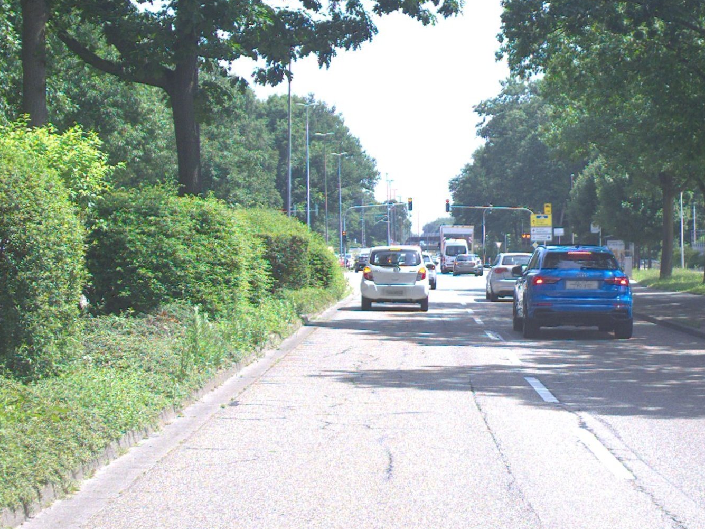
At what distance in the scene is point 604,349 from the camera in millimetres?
27467

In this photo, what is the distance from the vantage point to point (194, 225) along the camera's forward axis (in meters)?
27.1

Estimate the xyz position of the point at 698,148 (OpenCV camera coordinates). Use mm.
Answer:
(9356, -3102, 48701)

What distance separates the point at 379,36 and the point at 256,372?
1794cm

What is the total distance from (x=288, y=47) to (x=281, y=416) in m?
20.6

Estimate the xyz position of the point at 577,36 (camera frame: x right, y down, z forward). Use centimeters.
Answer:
(494, -497, 3968)

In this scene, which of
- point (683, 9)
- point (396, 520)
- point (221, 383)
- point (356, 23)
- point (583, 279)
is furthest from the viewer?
point (356, 23)

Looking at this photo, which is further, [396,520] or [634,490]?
[634,490]

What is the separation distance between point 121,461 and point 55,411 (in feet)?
2.66

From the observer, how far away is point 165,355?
58.2ft

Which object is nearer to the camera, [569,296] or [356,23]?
[569,296]

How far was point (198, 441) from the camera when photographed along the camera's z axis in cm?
1407

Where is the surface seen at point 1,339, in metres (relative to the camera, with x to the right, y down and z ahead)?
(-2.61, 0.55, 13.54)

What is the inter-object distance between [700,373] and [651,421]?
6.21 meters

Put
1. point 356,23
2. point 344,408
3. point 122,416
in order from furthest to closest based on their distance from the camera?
point 356,23 → point 344,408 → point 122,416

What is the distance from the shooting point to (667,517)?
33.8 feet

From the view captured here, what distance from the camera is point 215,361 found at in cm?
1858

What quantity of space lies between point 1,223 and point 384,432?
3984 millimetres

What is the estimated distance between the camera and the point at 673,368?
77.6 feet

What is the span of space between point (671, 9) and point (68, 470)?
24697 mm

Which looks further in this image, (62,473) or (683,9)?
(683,9)

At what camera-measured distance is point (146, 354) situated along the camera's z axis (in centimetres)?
1755

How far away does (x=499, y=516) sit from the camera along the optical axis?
10.3 meters
